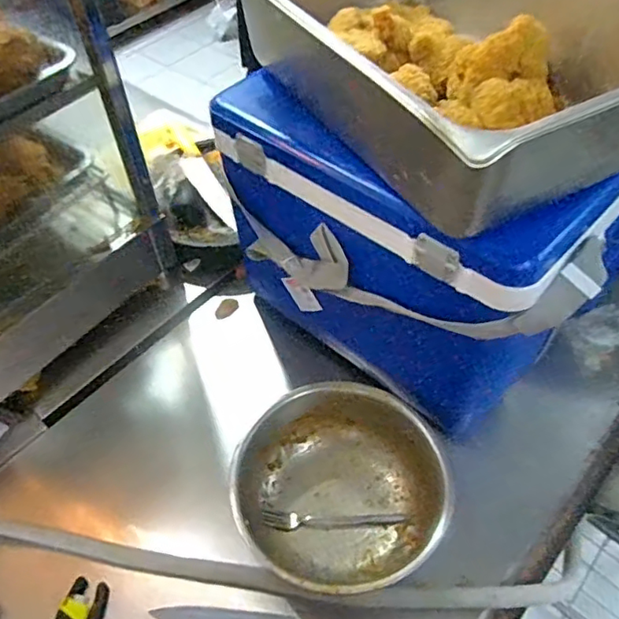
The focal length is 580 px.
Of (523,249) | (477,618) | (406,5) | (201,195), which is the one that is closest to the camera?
(523,249)

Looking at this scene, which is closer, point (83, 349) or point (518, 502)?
point (518, 502)

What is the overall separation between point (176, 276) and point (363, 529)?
0.555 metres

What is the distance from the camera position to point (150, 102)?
5.052 feet

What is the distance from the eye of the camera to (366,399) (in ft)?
2.631

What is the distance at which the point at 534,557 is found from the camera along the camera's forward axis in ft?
2.560

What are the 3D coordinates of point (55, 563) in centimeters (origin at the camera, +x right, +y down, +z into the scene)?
(-34.1, 34.1, 74.4)

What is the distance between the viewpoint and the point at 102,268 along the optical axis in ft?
3.197

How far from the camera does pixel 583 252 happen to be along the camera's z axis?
2.078 ft

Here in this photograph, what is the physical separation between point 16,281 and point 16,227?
8.4cm

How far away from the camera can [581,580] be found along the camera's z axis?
1353 mm

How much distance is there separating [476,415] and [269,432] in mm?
317

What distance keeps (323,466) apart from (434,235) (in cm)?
38.9

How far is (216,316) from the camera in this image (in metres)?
1.034

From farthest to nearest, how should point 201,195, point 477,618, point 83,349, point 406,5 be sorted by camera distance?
1. point 201,195
2. point 83,349
3. point 406,5
4. point 477,618

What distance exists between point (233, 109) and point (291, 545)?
0.580 meters

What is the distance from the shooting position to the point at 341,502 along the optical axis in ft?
2.625

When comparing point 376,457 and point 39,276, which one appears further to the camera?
point 39,276

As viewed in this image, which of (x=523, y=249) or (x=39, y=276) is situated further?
(x=39, y=276)

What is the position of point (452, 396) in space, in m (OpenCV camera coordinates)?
(0.215, 0.134, 0.884)

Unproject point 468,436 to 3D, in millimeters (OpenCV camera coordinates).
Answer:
(234, 190, 860)

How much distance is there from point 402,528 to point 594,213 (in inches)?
18.03

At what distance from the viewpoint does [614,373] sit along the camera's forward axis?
3.008ft
